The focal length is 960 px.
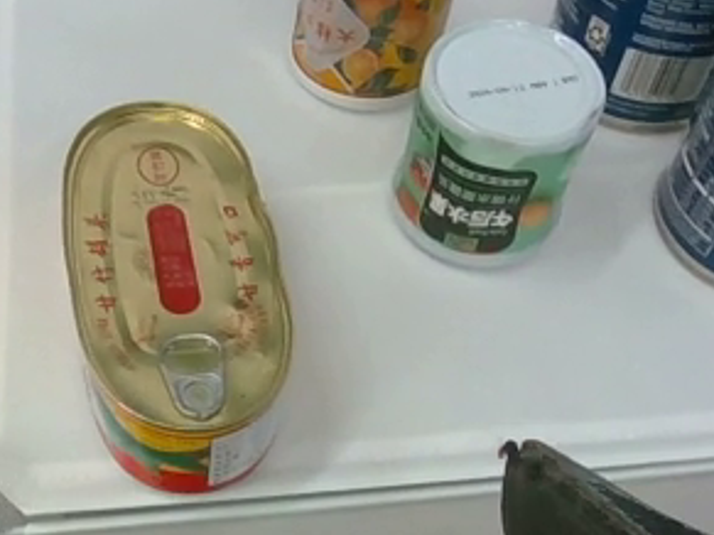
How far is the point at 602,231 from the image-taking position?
40.7 centimetres

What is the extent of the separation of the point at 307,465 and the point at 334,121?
0.17 m

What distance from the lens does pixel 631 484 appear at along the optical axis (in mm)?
344

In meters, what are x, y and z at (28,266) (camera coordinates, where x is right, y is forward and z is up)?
(-0.125, 0.357, 0.001)

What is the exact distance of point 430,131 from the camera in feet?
1.14

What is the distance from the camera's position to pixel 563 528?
124mm

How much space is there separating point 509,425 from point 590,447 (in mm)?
29

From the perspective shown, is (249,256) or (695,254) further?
(695,254)

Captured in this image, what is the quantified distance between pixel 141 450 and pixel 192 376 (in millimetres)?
29

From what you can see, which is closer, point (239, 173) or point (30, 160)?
point (239, 173)

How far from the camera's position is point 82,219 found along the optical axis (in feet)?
1.06

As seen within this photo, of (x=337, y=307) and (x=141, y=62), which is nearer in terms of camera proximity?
(x=337, y=307)

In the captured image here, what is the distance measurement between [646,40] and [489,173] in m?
0.11

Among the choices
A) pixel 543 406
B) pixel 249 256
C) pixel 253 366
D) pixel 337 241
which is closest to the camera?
pixel 253 366

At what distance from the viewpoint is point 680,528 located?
109 millimetres

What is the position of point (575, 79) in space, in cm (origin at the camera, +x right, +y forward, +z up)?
(7.6, 35.8, 6.6)

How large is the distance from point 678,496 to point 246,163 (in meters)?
0.20

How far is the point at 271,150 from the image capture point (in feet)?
1.35

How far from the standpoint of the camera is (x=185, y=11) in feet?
1.50

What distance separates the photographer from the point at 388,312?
0.37m

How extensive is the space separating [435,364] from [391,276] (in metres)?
0.04

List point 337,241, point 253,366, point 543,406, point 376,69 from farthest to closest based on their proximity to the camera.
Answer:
point 376,69 > point 337,241 > point 543,406 > point 253,366

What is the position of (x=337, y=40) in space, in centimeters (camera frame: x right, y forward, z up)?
(-0.9, 41.1, 9.4)
